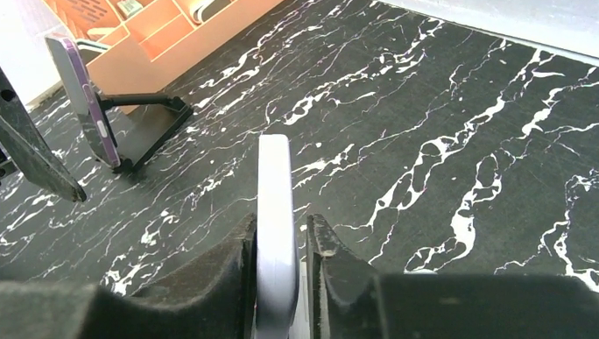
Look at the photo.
Operator: Camera distance of the spot at pixel <443, 39>? [inches] No need to be exact. Spell it out.
Robot: Fifteen inches
Operator: Depth reading at the spot at pixel <65, 73>? [inches] No need to be exact. Spell it out.
Robot: Sixteen inches
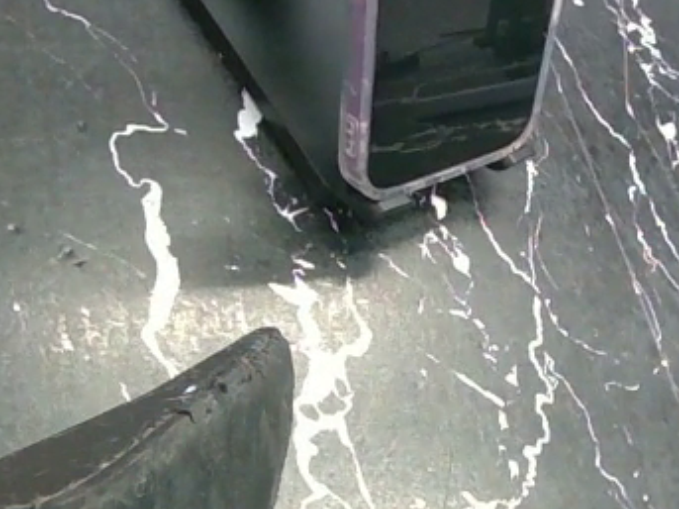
Operator: Camera distance of the spot at pixel <175, 274>? [inches] No need to be exact. Spell it out.
Robot: Ten inches
Operator: Depth reading at the spot at pixel <141, 292>? [inches] No need to be exact. Spell it out.
Robot: Ten inches
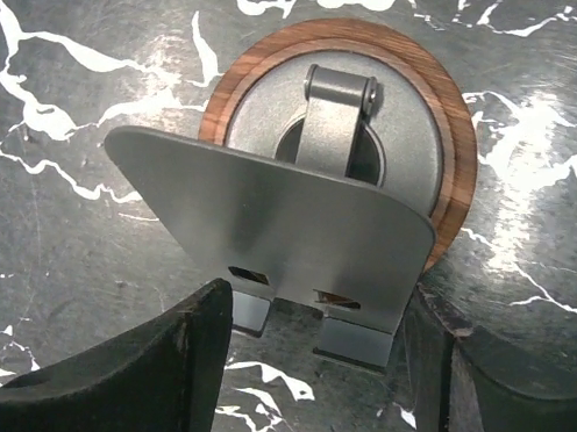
Operator: Camera distance of the spot at pixel <35, 151>? [inches] No need to be exact. Spell it out.
Robot: Eight inches
Operator: Depth reading at the spot at pixel <254, 51>? [inches] No need to be exact. Spell it out.
Robot: Seven inches
